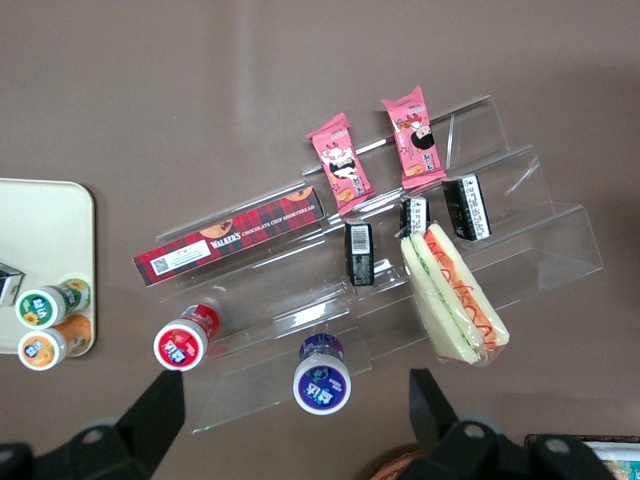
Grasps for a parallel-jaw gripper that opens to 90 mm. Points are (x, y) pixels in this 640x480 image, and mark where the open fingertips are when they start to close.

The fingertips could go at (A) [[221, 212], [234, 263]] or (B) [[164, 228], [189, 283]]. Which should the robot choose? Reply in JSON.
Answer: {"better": "A", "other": "off_balance"}

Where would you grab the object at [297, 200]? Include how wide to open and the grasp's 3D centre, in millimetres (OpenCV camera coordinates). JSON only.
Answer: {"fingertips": [[224, 213], [243, 257]], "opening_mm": 62, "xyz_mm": [-116, -6, 496]}

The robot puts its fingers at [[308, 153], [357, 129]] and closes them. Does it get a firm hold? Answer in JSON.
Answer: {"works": true}

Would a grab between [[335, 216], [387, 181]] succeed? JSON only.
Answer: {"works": false, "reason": "off_balance"}

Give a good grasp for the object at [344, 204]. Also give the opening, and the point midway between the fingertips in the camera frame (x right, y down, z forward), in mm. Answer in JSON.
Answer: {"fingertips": [[312, 165], [359, 145]], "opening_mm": 70, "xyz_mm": [16, -117, 531]}

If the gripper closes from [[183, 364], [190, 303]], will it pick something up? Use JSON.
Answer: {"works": true}

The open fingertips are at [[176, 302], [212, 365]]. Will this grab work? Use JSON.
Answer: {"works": true}

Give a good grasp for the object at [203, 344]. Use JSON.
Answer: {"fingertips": [[165, 314], [214, 359]]}

